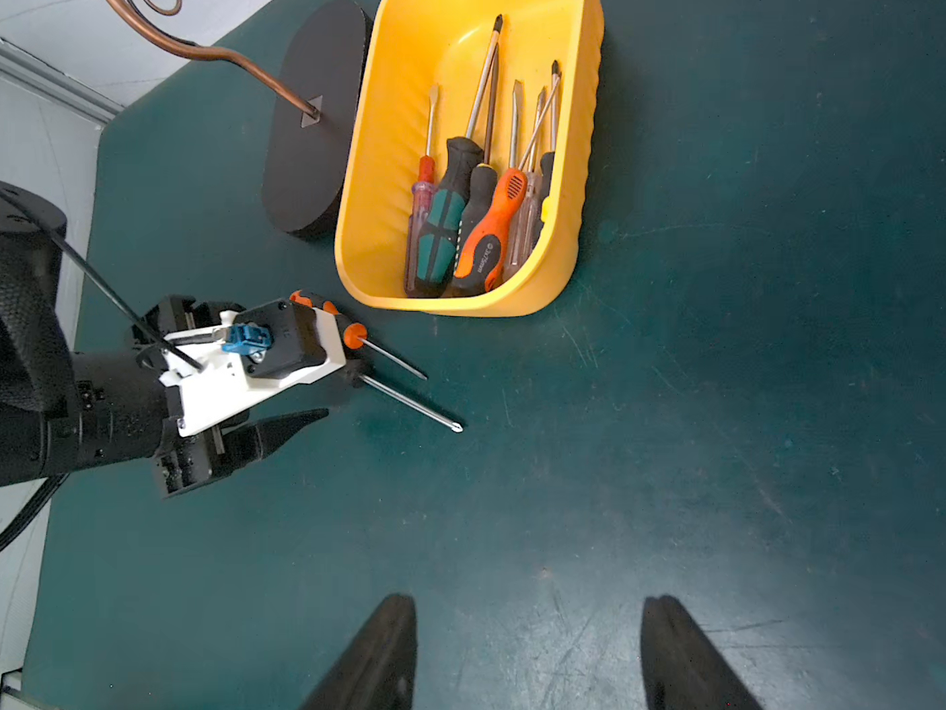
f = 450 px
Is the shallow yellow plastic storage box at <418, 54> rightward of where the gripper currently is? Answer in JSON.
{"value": false}
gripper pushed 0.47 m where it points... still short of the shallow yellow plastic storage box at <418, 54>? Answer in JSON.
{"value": false}
